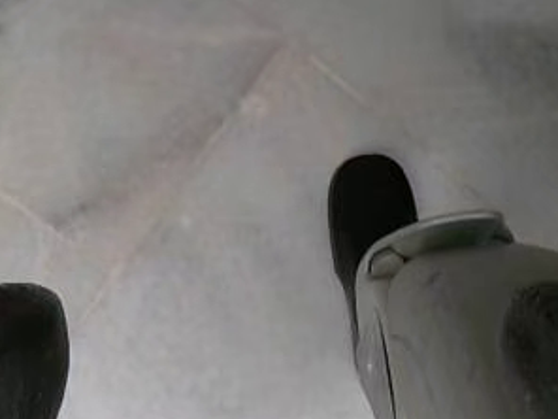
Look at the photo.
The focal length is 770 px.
Question: How much distance lies between the surface at (553,385) and the surface at (34,25), point to point? Tell me briefly.
Answer: ~63.2 centimetres

Question: Estimate, in the real 3D scene, the distance from the surface at (411,100) to the surface at (236,318). Tell me briefly.
Answer: Just about 23.2 centimetres.

Question: What is the depth value of the surface at (187,414)? Tell me briefly.
Answer: 64.6 centimetres from the camera.

Question: From where this photo was taken, how far away is the surface at (553,385)? Tell me briefly.
Answer: Close to 8.7 centimetres.

Question: Where along the depth axis is the surface at (411,100), counting from the camera? Tell me briefly.
Answer: The surface at (411,100) sits about 64.0 centimetres away.

Question: please estimate depth for the surface at (34,25)
Tell me briefly.
Answer: 64.5 centimetres, roughly.

